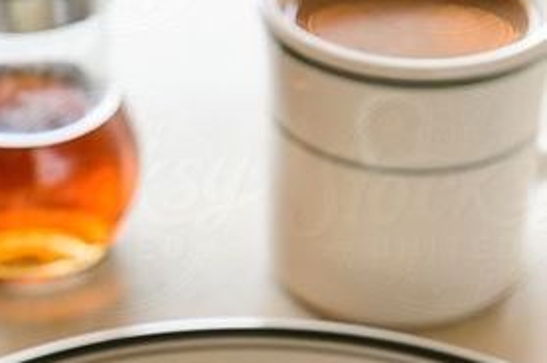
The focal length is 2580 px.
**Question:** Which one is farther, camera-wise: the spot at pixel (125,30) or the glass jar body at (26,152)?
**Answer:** The spot at pixel (125,30) is more distant.

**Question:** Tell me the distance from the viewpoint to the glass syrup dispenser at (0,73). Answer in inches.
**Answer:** Close to 31.5 inches.

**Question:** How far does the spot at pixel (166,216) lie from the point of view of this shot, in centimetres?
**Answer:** Looks like 85.0 centimetres.

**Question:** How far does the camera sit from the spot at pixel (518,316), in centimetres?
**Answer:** It's about 79.7 centimetres away.

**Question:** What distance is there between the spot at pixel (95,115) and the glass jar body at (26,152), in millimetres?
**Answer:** 29 millimetres or so.

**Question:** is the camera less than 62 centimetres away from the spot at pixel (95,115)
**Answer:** No.

